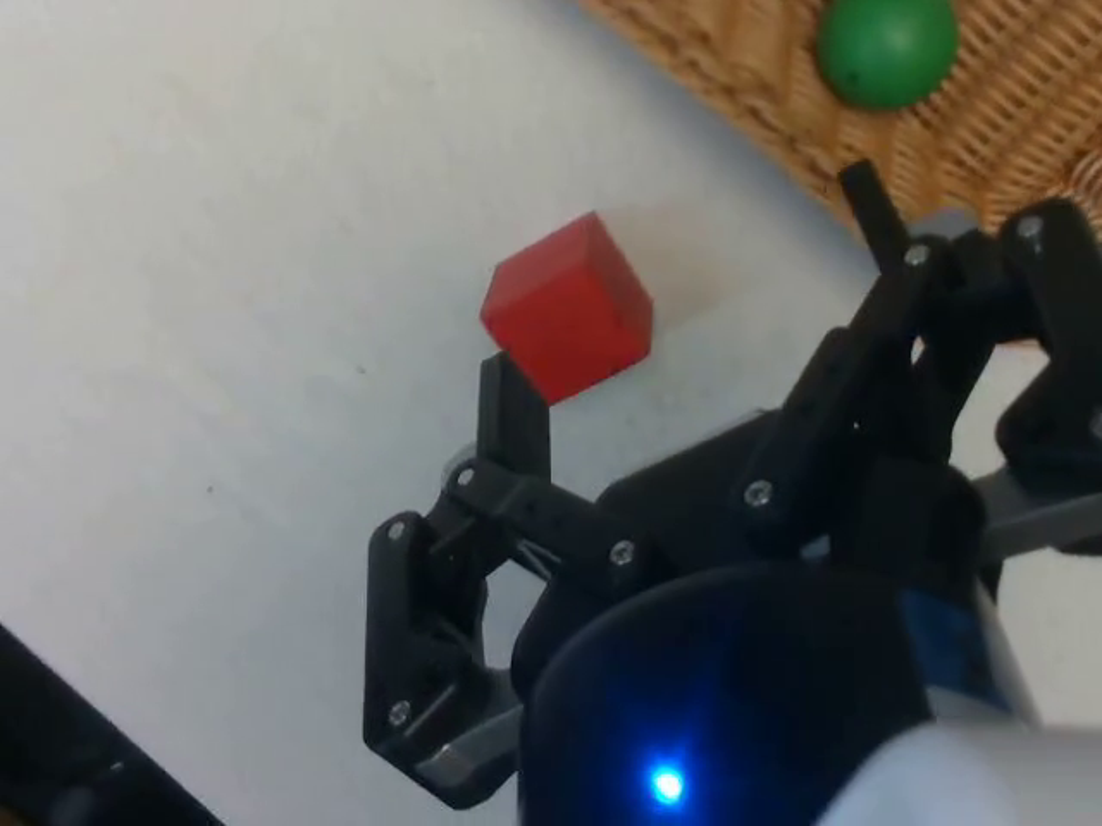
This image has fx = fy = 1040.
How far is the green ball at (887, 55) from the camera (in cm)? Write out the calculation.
Actual size ≈ 4.4 cm
Opposite edges: (817, 55), (956, 55)
Size in the image = 956 - 817 = 139 px
Distance from the camera = focal length × actual size / size in the image = 1040 × 4.4 / 139 = 32.9 cm
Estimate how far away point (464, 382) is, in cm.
47.4
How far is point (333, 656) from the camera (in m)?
0.583
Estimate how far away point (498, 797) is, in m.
0.637
